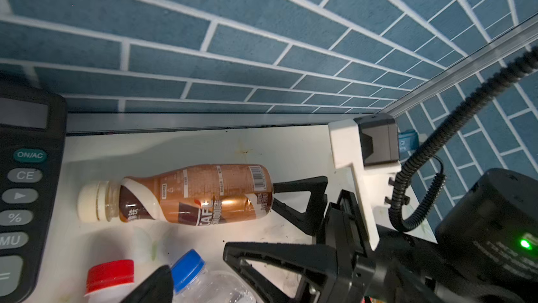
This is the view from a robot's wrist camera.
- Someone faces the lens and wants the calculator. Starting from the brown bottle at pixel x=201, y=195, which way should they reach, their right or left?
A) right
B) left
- A)
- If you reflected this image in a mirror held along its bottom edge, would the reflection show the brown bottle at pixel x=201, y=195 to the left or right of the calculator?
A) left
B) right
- B)
